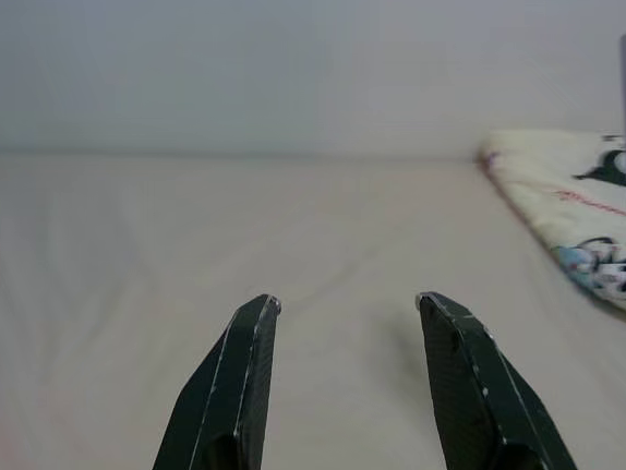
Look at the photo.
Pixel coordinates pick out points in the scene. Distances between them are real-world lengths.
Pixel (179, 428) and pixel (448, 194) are 85 centimetres apart.
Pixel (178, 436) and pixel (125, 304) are 56 centimetres apart.
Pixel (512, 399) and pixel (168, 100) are 89 centimetres apart.
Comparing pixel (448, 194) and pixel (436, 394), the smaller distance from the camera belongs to pixel (436, 394).
